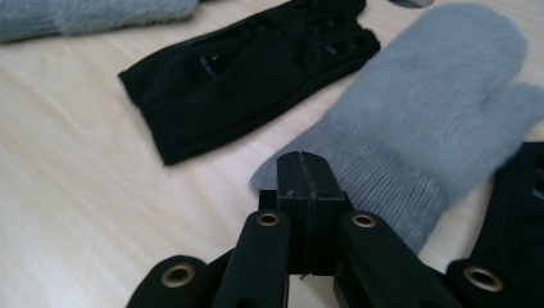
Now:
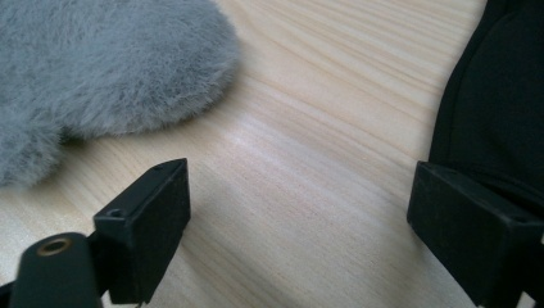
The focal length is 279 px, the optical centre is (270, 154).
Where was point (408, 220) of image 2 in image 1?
out of view
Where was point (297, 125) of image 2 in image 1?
out of view
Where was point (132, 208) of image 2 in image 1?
on the gripper
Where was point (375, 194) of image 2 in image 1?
out of view
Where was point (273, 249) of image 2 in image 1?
out of view
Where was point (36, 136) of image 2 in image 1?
out of view
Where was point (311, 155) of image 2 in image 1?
out of view
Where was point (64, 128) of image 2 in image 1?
out of view
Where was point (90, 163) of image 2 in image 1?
out of view
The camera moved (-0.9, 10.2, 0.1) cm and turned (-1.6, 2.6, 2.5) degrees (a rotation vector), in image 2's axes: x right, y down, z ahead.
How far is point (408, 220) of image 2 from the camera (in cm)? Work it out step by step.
Same point in image 1: out of view, so can't triangulate
Depth by eye ≈ 10.2 cm
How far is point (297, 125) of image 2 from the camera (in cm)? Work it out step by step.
Same point in image 1: out of view, so can't triangulate
Depth by eye ≈ 12.4 cm
